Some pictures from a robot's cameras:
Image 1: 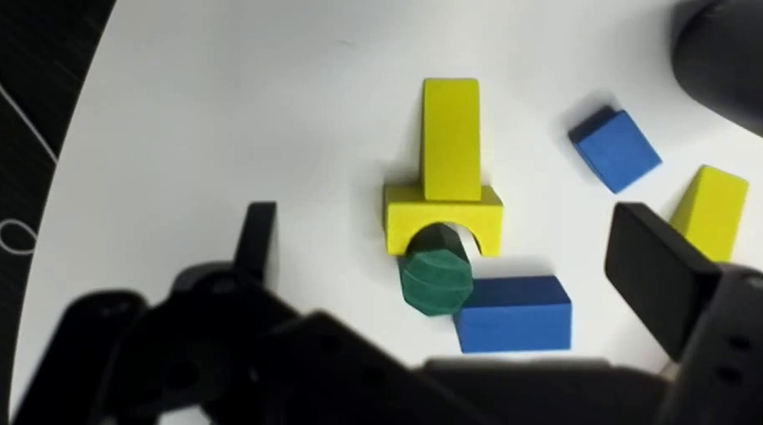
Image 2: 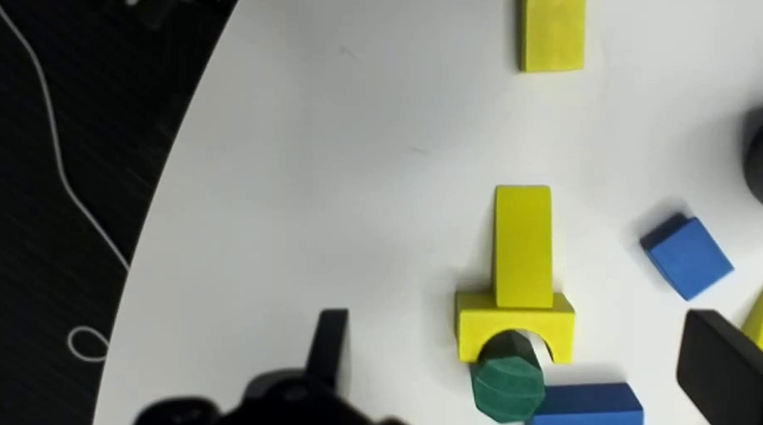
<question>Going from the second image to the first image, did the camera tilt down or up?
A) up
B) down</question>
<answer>B)</answer>
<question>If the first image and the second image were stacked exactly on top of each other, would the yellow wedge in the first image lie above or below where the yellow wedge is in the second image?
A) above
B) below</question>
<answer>A)</answer>
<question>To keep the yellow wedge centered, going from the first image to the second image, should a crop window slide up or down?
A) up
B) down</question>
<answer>B)</answer>
